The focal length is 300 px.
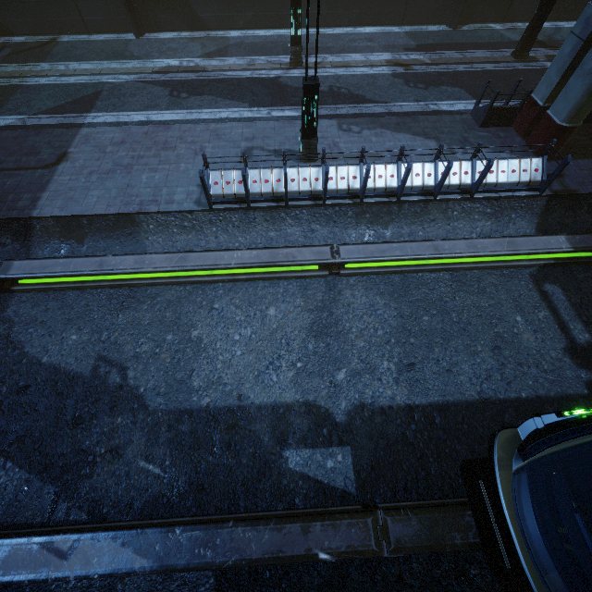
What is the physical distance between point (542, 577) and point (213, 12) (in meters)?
24.2

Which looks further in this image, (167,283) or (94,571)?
(167,283)

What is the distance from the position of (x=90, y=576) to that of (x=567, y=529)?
7352 mm

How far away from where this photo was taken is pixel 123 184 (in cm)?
1004

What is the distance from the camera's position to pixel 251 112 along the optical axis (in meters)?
12.4

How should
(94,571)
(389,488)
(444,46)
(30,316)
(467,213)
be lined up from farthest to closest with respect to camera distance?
1. (444,46)
2. (467,213)
3. (30,316)
4. (389,488)
5. (94,571)

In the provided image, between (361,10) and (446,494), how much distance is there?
22847 millimetres

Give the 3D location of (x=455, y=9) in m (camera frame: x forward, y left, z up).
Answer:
(16.52, -8.90, 15.97)

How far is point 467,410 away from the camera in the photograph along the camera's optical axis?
726 centimetres

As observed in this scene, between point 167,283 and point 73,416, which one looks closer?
point 73,416

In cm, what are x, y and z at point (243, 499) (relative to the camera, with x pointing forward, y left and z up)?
(633, 112, -436)

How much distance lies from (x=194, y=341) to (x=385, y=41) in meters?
18.8

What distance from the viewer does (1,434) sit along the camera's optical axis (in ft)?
23.0

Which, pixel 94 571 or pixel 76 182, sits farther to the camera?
pixel 76 182

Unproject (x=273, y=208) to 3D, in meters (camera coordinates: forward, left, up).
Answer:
(9.53, 0.73, 2.81)

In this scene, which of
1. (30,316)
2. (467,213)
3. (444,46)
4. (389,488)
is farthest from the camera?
(444,46)

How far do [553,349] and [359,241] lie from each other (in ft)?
20.2

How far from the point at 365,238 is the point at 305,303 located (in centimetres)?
315

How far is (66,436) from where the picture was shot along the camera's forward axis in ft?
22.9

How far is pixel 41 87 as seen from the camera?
13.6 metres

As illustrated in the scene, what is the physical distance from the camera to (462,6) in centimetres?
1608

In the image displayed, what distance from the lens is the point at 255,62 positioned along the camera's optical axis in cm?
1492

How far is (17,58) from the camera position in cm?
1520
